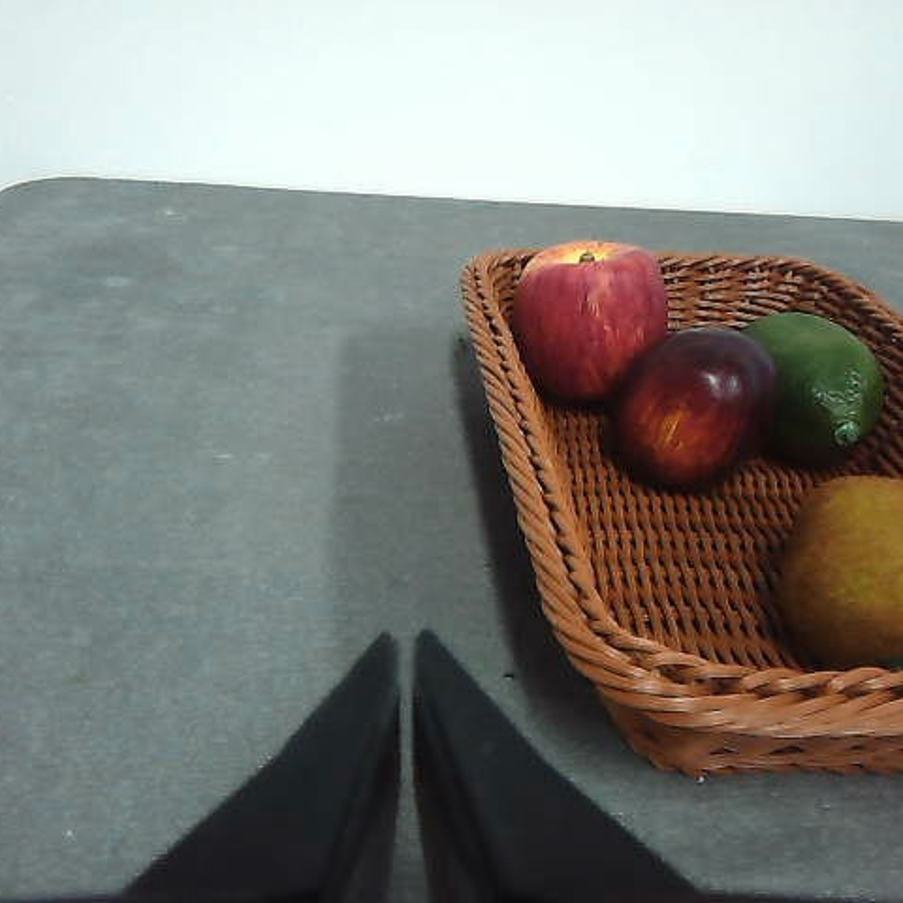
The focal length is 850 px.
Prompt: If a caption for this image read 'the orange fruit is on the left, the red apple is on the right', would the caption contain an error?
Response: yes

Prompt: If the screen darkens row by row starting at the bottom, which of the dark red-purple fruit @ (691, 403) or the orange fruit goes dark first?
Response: the orange fruit

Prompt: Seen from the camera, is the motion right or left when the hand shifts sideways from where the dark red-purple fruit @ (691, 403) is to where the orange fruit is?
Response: right

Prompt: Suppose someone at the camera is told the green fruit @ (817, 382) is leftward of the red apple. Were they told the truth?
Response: no

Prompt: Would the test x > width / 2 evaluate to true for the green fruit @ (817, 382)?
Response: yes

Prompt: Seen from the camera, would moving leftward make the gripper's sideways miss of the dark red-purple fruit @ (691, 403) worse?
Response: yes

